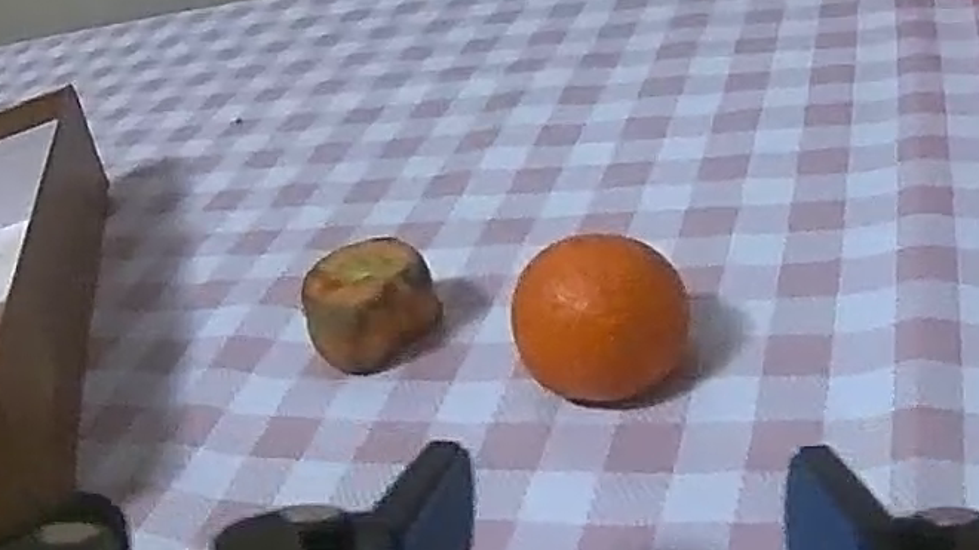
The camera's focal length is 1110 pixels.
Measure the width of the whole orange near (602, 309) from the image. (Unit: centimeters)
3.7 cm

What's the camera's distance to the whole orange near (602, 309)? (Unit: centimeters)
22.7 cm

What's the actual width across the brown fruit near (373, 301)? (Unit: centimeters)
3.3 cm

